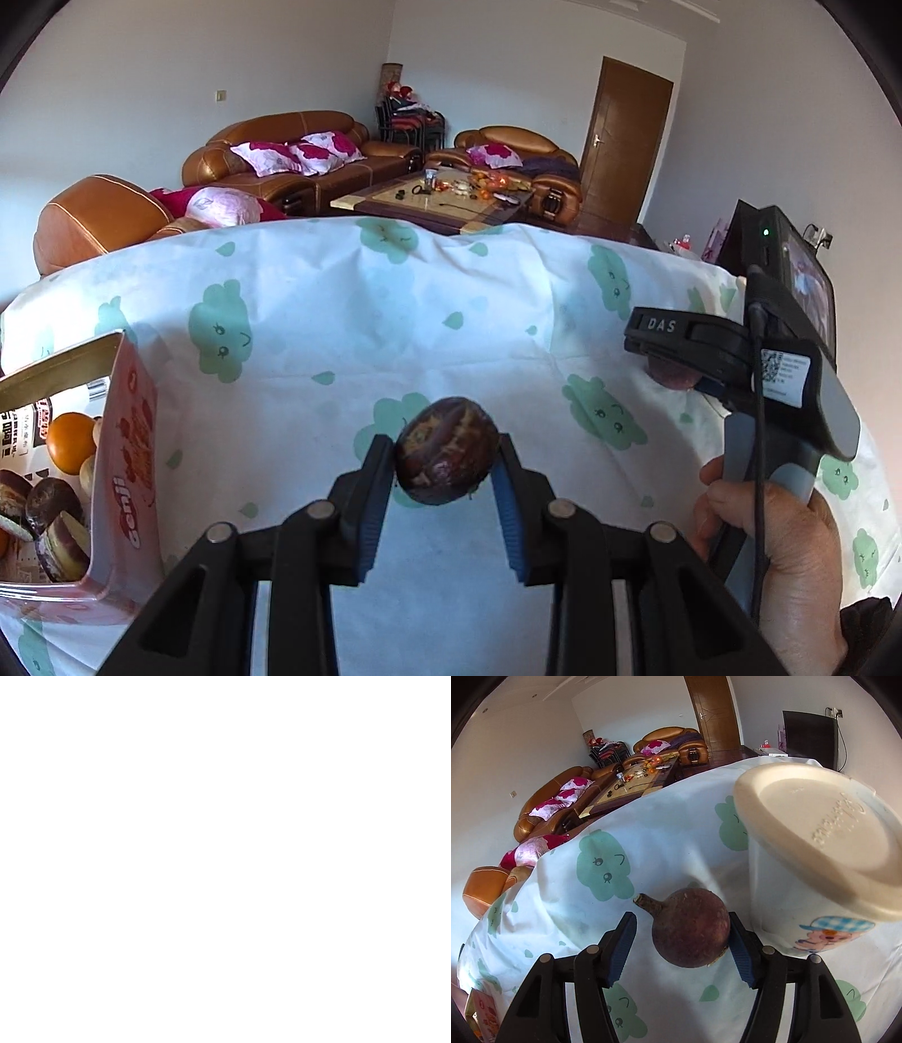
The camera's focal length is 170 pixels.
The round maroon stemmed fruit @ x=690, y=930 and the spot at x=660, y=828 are 86 mm apart.
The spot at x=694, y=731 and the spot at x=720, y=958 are 3693 mm apart.
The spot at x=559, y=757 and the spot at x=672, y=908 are 3719 mm apart.
